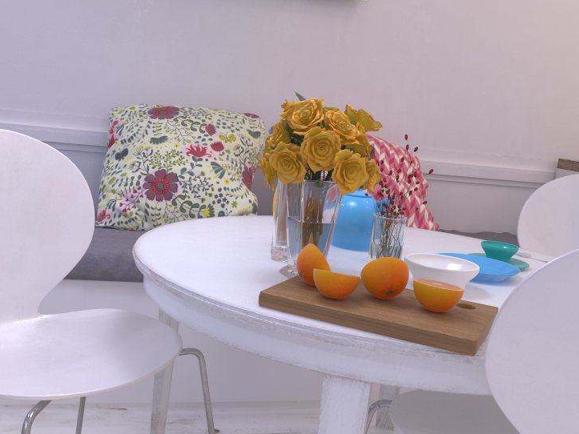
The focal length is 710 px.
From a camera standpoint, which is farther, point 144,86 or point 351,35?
point 351,35

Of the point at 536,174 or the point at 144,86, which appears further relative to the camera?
the point at 536,174

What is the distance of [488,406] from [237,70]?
1858 millimetres

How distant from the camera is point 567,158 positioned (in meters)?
3.31

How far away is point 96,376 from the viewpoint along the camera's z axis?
50.2 inches

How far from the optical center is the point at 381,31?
9.72 ft

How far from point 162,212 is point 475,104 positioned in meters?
1.55

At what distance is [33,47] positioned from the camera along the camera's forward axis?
2616 millimetres

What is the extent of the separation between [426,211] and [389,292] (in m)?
1.53

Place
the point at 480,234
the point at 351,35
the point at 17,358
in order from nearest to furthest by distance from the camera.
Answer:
the point at 17,358 → the point at 351,35 → the point at 480,234

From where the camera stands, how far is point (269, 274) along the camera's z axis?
1.37 m

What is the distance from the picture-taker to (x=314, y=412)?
2261 mm

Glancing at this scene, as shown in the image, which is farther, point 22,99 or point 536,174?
point 536,174

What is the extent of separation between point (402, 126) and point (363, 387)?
6.93ft

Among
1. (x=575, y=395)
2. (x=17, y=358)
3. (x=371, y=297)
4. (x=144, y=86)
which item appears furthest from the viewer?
(x=144, y=86)

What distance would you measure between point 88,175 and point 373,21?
1.32 metres

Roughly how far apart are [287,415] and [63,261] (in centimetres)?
97

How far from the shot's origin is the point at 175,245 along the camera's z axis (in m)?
1.53

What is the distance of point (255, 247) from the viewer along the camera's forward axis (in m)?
1.60

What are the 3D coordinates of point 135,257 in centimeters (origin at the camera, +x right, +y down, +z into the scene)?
(-31, 8, 141)

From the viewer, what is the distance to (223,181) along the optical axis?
2.42 meters

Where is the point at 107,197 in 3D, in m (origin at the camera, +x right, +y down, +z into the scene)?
(-0.61, -0.07, 2.38)

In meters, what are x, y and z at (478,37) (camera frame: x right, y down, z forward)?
(0.82, -0.78, 3.09)
